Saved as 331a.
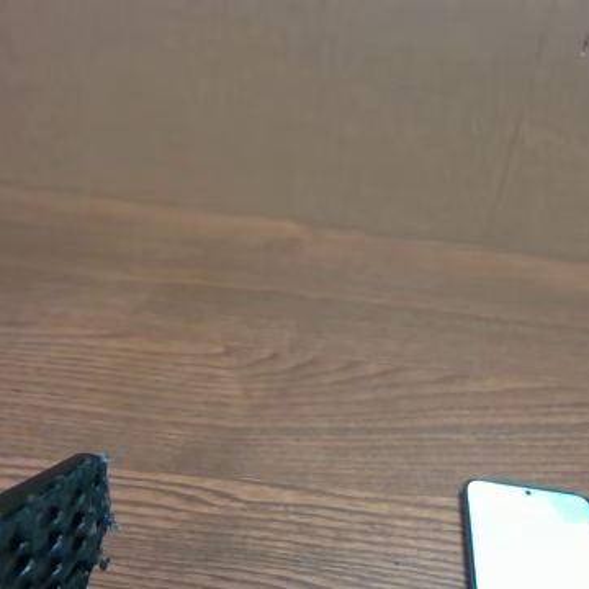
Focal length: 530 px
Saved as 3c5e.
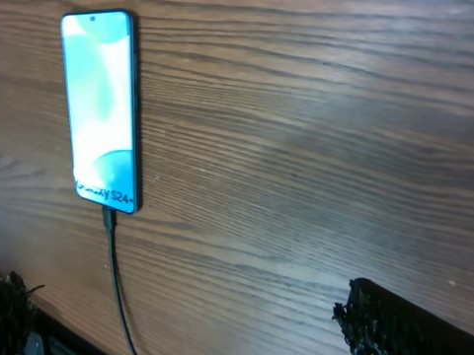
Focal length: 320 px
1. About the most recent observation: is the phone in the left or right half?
Left
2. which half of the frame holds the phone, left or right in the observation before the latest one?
Right
